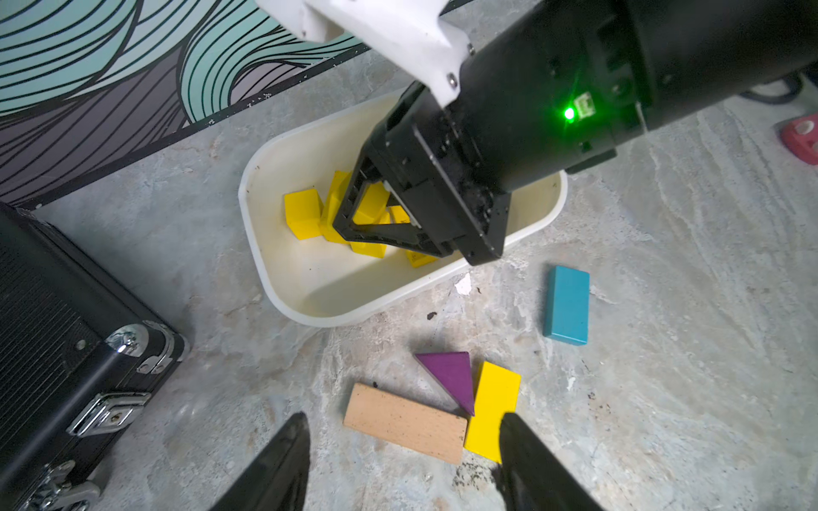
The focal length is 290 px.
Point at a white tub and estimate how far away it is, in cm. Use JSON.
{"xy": [328, 286], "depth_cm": 26.2}
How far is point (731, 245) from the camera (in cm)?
27.6
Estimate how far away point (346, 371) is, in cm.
24.0
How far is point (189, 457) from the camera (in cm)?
22.1
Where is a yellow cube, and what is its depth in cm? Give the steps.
Position in the image: (302, 203)
Edge pixels: (285, 218), (321, 211)
Apparent size = √((321 - 285)² + (218 - 211)²) = 37 px
True size ≈ 3.2 cm
Distance = focal length · true size / apparent size = 290 · 3.2 / 37 = 25.1 cm
